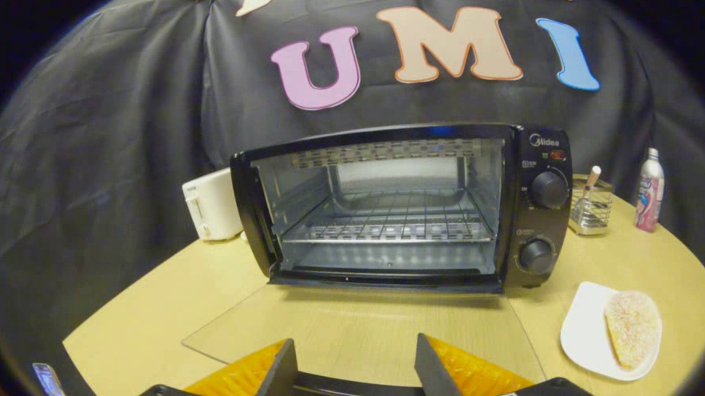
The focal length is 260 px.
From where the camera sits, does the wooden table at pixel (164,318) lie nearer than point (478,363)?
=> No
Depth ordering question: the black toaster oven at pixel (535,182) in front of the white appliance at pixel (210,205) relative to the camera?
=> Yes
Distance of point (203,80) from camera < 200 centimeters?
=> Yes
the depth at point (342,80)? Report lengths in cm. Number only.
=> 68.0
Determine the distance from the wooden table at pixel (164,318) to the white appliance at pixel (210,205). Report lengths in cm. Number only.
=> 30.0
